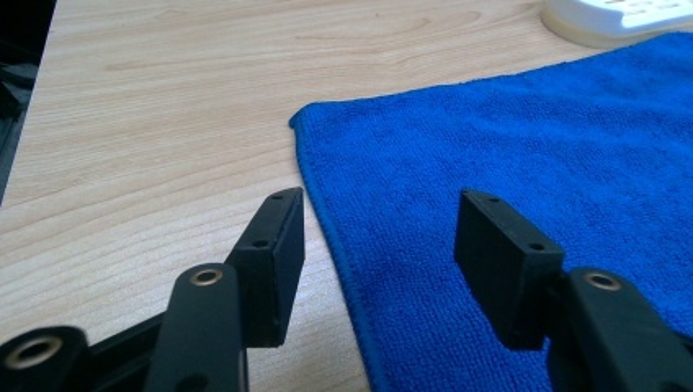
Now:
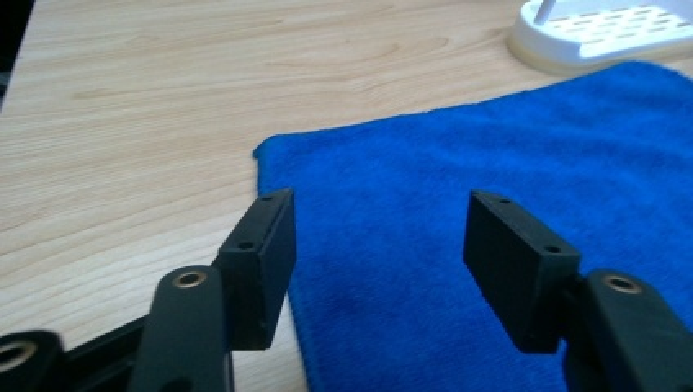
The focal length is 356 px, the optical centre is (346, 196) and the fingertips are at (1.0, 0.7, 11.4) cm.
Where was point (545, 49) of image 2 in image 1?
[584, 20]
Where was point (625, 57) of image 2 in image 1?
[668, 28]
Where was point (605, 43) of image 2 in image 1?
[647, 13]
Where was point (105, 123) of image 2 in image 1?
[139, 93]
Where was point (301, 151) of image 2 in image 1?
[339, 119]
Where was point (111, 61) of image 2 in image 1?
[141, 34]
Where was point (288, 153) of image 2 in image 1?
[326, 121]
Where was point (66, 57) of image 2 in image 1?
[96, 32]
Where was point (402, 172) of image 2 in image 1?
[443, 140]
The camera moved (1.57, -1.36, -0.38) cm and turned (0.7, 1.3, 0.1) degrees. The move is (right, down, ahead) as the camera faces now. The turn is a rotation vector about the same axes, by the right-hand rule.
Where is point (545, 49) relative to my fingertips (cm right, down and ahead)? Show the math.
Same point in image 1: (584, 20)
Lens distortion: small
With the camera's turn undone = (584, 20) rotated by (-0.7, -1.3, -0.1) degrees = (571, 28)
Parallax in x = 571 - 545 = 26 px
Pixels from centre = 571 - 346 = 225 px
Depth = (focal length * move right - pixels from centre * move ahead) / parallax = (356 * 1.57 - 225 * (-0.38)) / 26 = (558.92 - (-85.5)) / 26 = 644.42 / 26 = 24.8 cm
Right of the camera = (x - centre x) * depth / focal length = (545 - 346) * 24.8 / 356 = 13.9 cm
Down from the camera = (y - centre y) * depth / focal length = (49 - 196) * 24.8 / 356 = -10.2 cm
From the fingertips = (right, down, depth) - fingertips = (13.9, -10.2, 24.8) - (1.0, 0.7, 11.4) = (12.9, -10.9, 13.4) cm
Would closing now pinch that exact spot? no
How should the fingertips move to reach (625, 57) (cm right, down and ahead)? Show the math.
Same point in image 1: (668, 28)
Lens distortion: small
With the camera's turn undone = (668, 28) rotated by (-0.7, -1.3, -0.1) degrees = (652, 36)
Parallax in x = 652 - 625 = 27 px
Pixels from centre = 652 - 346 = 306 px
Depth = (focal length * move right - pixels from centre * move ahead) / parallax = (356 * 1.57 - 306 * (-0.38)) / 27 = (558.92 - (-116.28)) / 27 = 675.2 / 27 = 25.0 cm
Right of the camera: about 19.8 cm
Down from the camera: about -9.9 cm
From the fingertips = (right, down, depth) - fingertips = (19.8, -9.9, 25.0) - (1.0, 0.7, 11.4) = (18.8, -10.6, 13.6) cm
Would closing now pinch that exact spot? no
